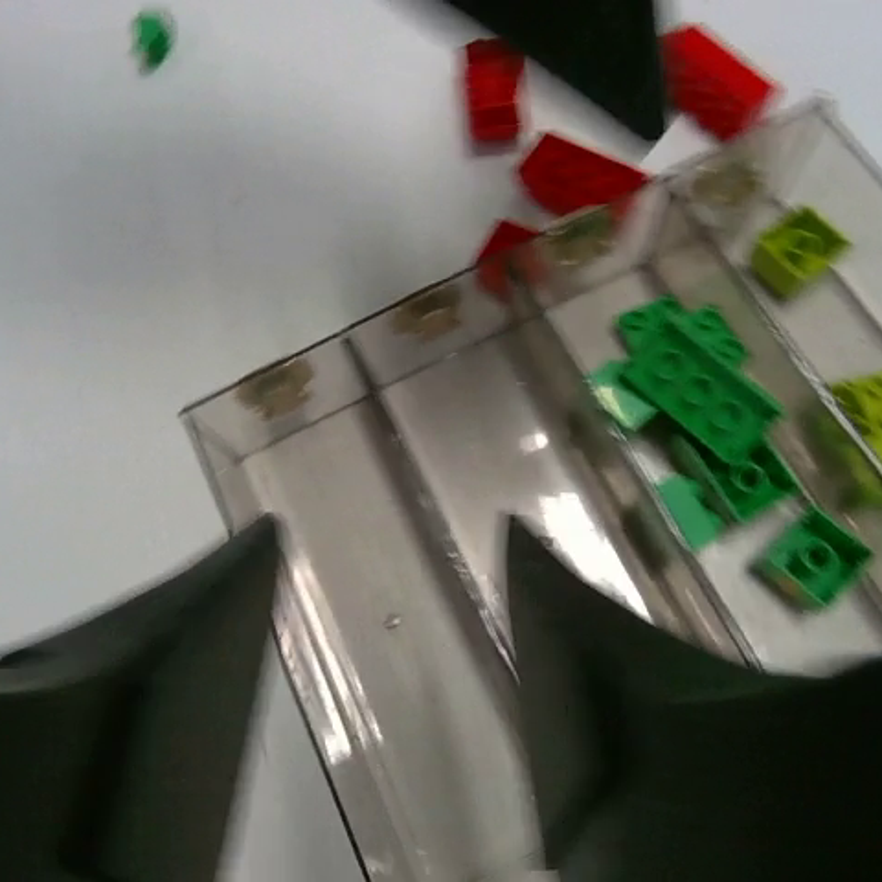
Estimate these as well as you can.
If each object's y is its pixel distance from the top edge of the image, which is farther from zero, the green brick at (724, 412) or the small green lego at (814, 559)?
the small green lego
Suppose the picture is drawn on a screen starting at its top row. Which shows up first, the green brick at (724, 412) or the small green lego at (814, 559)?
the green brick
